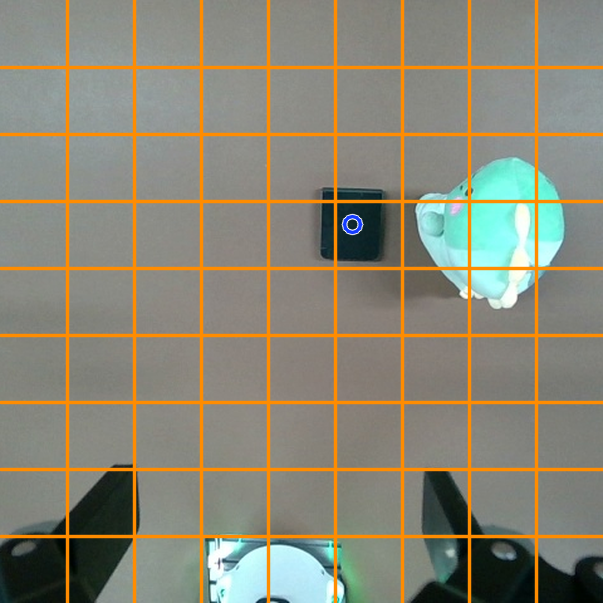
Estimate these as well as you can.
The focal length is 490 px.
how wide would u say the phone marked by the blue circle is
around 0.076 m

